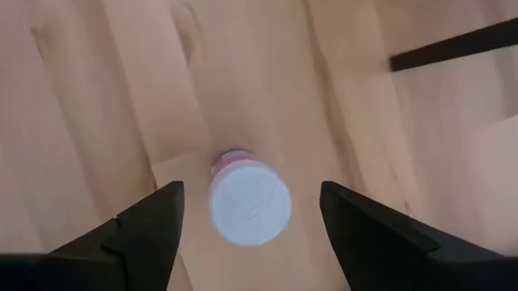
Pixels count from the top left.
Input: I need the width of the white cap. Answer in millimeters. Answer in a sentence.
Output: The white cap is approximately 38 millimeters in width.
